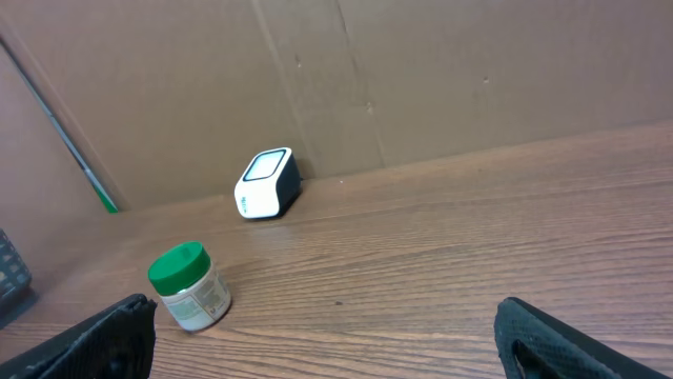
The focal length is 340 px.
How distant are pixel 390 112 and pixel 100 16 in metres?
0.64

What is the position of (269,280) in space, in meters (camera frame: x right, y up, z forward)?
(-0.083, -0.120, 0.442)

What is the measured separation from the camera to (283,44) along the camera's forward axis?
603mm

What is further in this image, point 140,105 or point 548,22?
point 140,105

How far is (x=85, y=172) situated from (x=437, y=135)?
98.3 cm

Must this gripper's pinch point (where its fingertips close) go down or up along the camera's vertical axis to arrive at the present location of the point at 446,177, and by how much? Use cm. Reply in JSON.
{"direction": "up", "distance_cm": 5.2}

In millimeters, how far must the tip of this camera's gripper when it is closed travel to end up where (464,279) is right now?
280

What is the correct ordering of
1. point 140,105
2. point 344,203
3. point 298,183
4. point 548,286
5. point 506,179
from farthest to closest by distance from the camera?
point 140,105
point 298,183
point 344,203
point 506,179
point 548,286

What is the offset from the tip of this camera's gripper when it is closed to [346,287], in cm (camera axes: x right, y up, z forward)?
(1.5, -7.7, 28.8)

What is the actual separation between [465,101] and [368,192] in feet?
0.70

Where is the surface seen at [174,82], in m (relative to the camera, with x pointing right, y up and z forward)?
(-0.340, 0.224, 0.723)

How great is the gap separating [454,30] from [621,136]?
279 mm

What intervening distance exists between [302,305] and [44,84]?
94.2 centimetres

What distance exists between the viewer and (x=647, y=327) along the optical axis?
0.24m

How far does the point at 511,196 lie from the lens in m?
0.43

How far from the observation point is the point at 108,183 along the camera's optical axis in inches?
38.30

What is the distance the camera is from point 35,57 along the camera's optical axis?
0.83 m

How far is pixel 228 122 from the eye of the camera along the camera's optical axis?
722 mm

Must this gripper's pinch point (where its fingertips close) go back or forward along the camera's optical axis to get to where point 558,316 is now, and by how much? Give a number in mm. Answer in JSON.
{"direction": "forward", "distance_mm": 175}

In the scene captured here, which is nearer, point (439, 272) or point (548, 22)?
point (439, 272)

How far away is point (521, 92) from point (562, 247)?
0.935 feet

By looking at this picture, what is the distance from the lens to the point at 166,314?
1.471 ft

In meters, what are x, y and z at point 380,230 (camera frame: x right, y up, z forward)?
(0.063, -0.057, 0.462)

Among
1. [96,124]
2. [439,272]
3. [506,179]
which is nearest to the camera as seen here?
[439,272]

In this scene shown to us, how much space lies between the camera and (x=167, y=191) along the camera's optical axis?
0.90 metres

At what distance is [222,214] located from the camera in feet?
2.29
